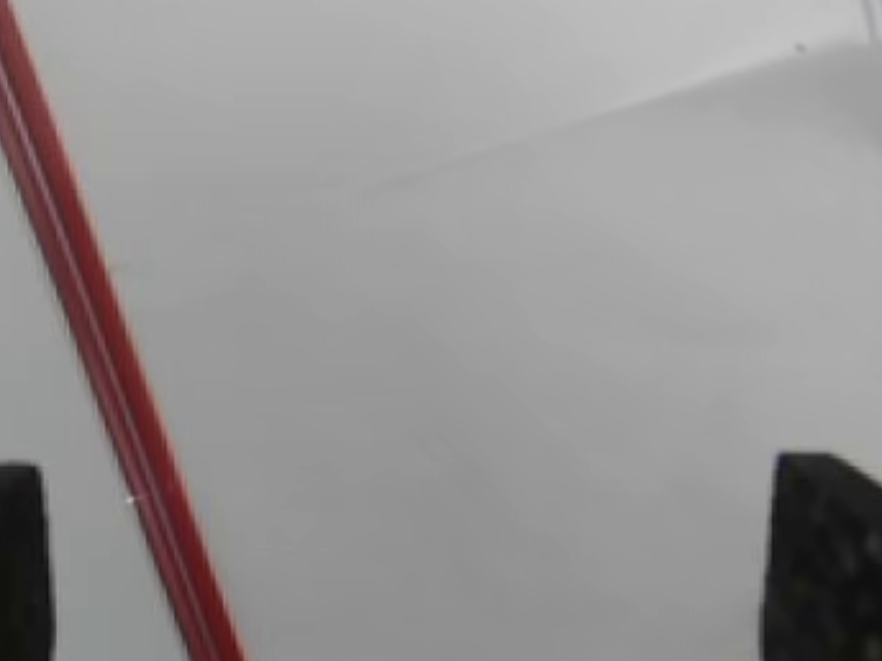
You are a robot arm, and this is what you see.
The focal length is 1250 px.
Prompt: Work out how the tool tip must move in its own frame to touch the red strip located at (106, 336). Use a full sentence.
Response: The fingertips will meet the red strip located at (106, 336) after a gripper-frame move of 5.8 centimetres to the left, 3.5 centimetres down and 12.4 centimetres forward.

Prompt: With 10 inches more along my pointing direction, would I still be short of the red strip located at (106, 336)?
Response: No

